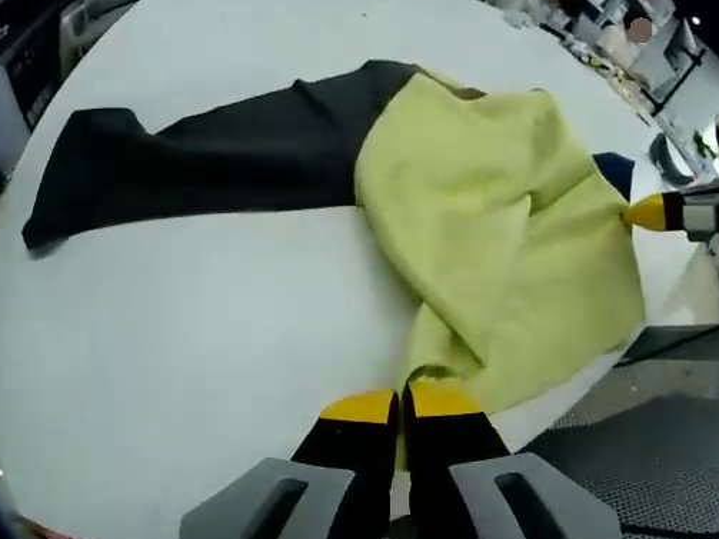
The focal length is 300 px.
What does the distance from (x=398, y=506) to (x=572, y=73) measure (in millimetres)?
1044

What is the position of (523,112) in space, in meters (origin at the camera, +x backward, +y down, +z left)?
(-0.258, -0.169, -0.173)

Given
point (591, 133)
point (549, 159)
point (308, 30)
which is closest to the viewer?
point (549, 159)

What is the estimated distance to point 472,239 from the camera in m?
0.19

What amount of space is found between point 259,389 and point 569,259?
0.24m

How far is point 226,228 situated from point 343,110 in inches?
5.65

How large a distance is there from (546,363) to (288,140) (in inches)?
9.69

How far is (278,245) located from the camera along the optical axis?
17.8 centimetres

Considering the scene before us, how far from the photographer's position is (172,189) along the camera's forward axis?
0.17 meters

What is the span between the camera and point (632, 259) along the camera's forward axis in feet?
0.66

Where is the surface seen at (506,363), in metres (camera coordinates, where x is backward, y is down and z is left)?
(-0.162, 0.059, -0.088)

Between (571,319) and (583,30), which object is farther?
(583,30)

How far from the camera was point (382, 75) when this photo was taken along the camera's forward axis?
0.27 meters

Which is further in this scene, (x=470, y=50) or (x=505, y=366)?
(x=470, y=50)

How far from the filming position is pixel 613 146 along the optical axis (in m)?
0.40

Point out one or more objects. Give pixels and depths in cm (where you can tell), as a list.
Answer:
- white round table [175, 323]: 14.5 cm
- grey mesh chair [646, 466]

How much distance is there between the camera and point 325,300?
17.0cm

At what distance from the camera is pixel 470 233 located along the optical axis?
18.9 centimetres
